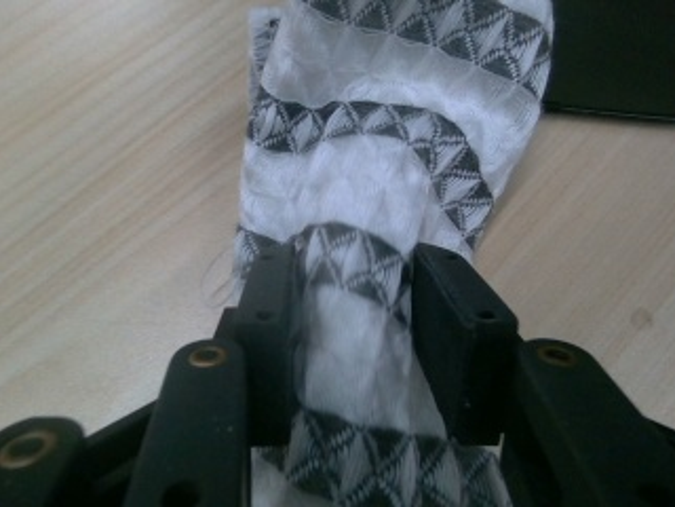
What's the spatial distance between the spot at pixel [456, 121] and the spot at pixel [72, 170], in m? Reply in plain English. The segment joining the spot at pixel [456, 121] and the spot at pixel [72, 170] has a length of 0.110 m.
Measure how far the spot at pixel [410, 358] and the spot at pixel [300, 102] are from each other. (Unit: m) Reply in plain English. The vector from the spot at pixel [410, 358] to the spot at pixel [300, 102] has a length of 0.059 m.
Distance of the spot at pixel [72, 170] from the lens, in m? Reply in plain English. The depth at the spot at pixel [72, 170] is 0.133 m.
What distance separates the spot at pixel [304, 222] from the camera, in m? Reply in plain English. The image puts the spot at pixel [304, 222] at a depth of 0.093 m.
Does the spot at pixel [119, 366] appear deeper in the image than the spot at pixel [410, 358]? (Y/N) Y
Range to the spot at pixel [300, 102], in m? Reply in plain English. The depth of the spot at pixel [300, 102] is 0.101 m.
Find the real distance, not the image one, between the spot at pixel [79, 341] and the spot at pixel [304, 222]. (Unit: m) Reply in plain English. Measured point to point, the spot at pixel [79, 341] and the spot at pixel [304, 222] are 0.074 m apart.
